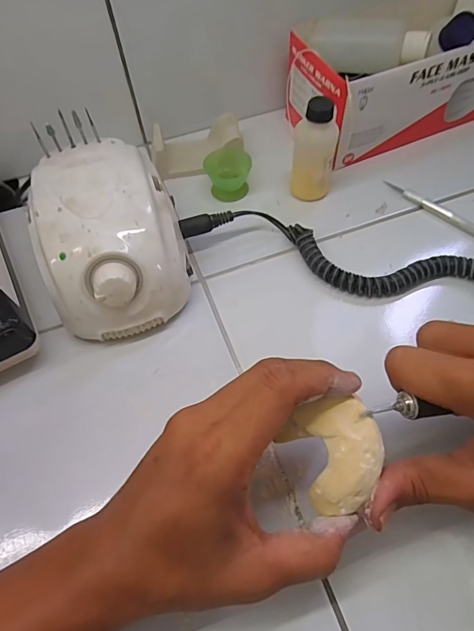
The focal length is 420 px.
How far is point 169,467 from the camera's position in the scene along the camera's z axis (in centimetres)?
19.4

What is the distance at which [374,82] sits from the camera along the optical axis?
0.344m

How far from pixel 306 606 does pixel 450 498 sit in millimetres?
101

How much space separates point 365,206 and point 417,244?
5.9cm

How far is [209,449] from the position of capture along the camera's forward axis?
185 millimetres

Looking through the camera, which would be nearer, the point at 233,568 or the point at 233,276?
the point at 233,568

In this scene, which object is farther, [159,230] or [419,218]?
[419,218]

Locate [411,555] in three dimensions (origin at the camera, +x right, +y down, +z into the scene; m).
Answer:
(0.100, 0.138, 0.240)

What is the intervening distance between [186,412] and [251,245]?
200 millimetres

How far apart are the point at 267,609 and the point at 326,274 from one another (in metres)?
0.227

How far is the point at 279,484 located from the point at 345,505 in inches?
2.32

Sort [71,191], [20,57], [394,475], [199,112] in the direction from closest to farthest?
[394,475], [71,191], [20,57], [199,112]

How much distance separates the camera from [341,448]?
21.3cm

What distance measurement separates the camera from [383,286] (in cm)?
32.1

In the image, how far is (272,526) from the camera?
0.835ft

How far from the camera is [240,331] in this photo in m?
0.325

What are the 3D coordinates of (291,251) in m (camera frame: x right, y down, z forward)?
(0.046, -0.054, 0.357)

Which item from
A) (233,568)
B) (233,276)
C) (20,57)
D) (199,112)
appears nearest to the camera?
(233,568)

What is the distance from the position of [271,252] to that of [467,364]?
197 millimetres

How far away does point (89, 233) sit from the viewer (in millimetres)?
282

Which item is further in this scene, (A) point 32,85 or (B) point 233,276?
(A) point 32,85

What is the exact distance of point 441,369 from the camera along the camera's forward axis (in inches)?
8.04

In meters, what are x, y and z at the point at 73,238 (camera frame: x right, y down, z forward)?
(-0.110, -0.052, 0.281)
